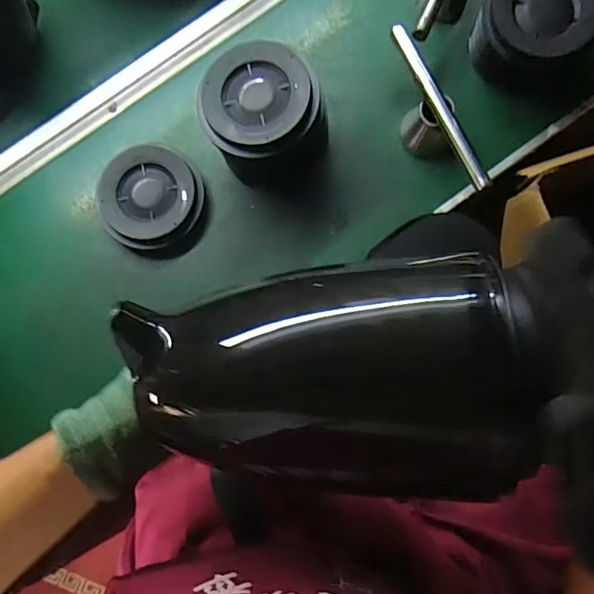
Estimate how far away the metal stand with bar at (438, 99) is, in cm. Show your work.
Opposite edges: (394, 24), (484, 188)
Actual size ≈ 20.7 cm
Apparent size = √((484 - 394)² + (188 - 24)²) = 187 px
Focal length ≈ 510 px
Depth = focal length × actual size / apparent size = 510 × 20.7 / 187 = 56.5 cm
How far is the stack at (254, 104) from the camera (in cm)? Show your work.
Opposite edges: (260, 40), (260, 186)
Actual size ≈ 15.8 cm
Apparent size = 186 - 40 = 146 px
Depth = focal length × actual size / apparent size = 510 × 15.8 / 146 = 55.2 cm
